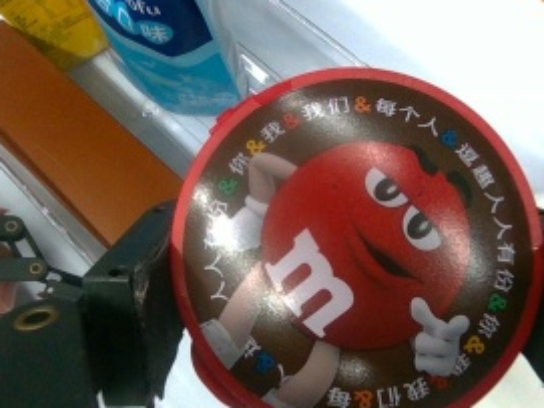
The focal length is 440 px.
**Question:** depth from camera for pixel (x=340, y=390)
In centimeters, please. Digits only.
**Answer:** 7.7

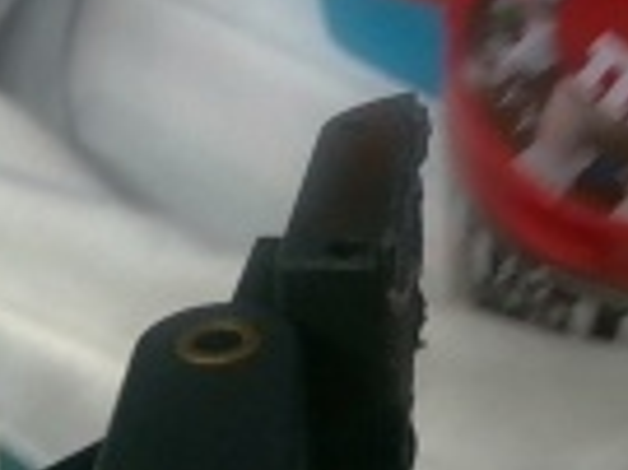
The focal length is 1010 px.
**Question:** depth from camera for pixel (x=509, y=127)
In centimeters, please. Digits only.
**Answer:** 13.9

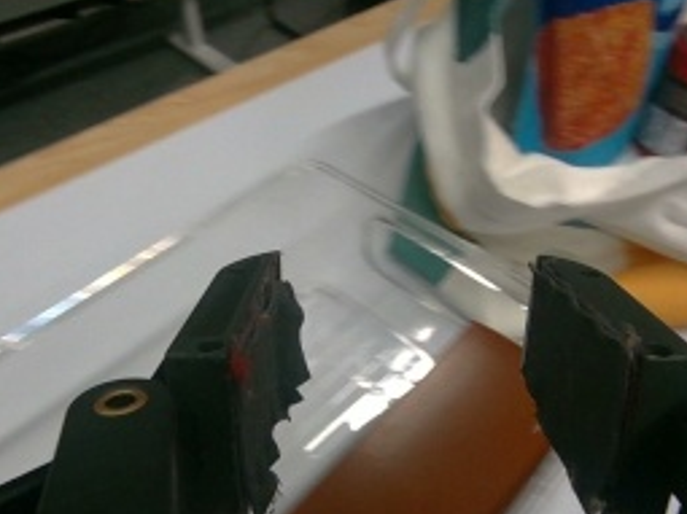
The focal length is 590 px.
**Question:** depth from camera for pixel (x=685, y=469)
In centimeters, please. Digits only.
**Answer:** 6.9

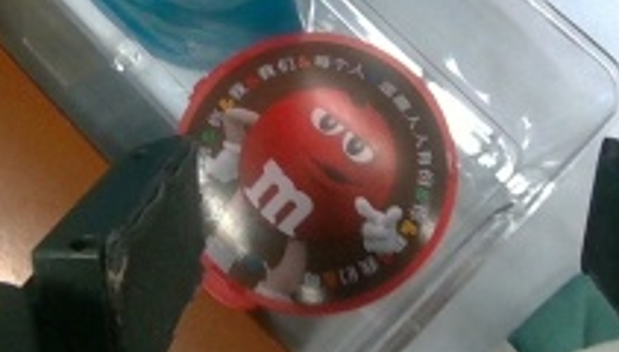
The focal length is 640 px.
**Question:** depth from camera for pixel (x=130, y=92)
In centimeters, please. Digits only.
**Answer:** 23.0

